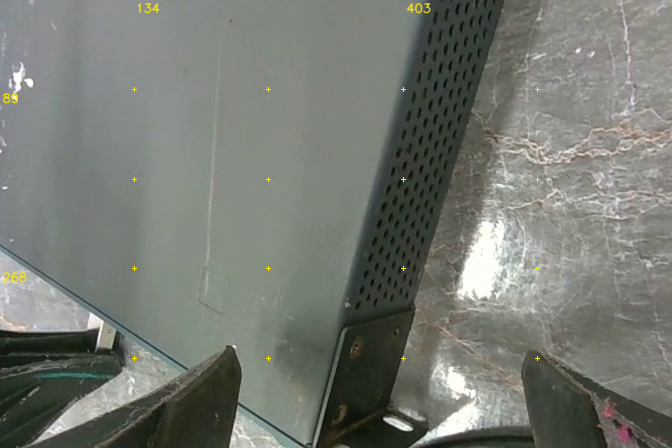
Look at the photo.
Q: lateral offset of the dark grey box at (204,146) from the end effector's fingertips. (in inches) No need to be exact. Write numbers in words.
left by two inches
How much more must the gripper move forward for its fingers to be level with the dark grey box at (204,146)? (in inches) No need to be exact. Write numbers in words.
three inches
